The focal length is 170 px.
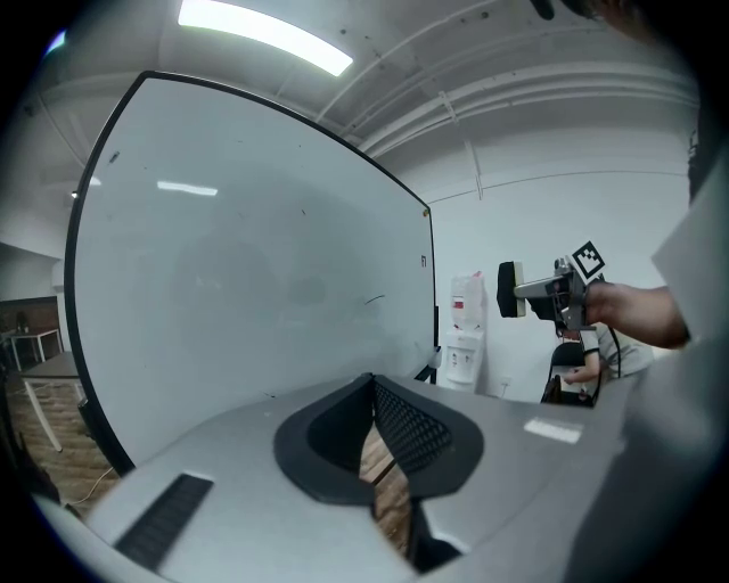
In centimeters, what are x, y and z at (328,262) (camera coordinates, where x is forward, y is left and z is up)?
(40.4, 9.0, 6.7)

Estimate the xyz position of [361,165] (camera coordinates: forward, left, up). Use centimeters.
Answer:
(48.9, 1.4, 40.8)

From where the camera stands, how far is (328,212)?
39.9cm

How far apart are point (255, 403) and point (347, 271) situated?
0.369 m

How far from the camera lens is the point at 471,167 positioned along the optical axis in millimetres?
1369

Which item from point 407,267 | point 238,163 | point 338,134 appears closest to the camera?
point 238,163

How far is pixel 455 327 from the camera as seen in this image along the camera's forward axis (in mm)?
1437

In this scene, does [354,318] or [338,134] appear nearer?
[354,318]

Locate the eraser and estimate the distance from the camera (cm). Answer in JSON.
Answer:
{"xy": [507, 289], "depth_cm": 28.1}

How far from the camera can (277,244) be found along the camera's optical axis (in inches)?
12.09

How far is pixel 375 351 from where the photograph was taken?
541 millimetres

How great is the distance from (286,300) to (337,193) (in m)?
0.305

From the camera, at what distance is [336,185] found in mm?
415

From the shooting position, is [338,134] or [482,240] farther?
[338,134]

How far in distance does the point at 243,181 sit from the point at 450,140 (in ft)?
7.505

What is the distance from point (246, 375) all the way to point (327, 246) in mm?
322

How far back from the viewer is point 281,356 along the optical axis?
1.028 feet

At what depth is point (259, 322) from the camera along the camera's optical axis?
0.924 ft
